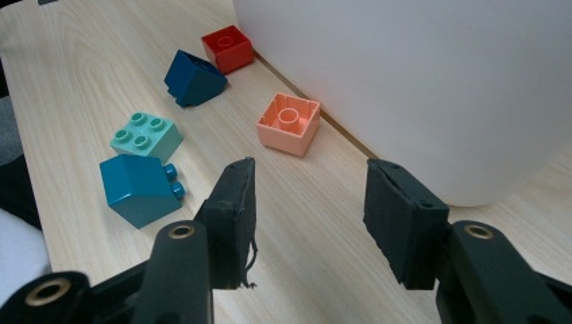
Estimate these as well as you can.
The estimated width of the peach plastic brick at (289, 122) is 3 cm.
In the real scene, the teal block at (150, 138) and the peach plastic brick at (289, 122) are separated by 9 cm, point to point.
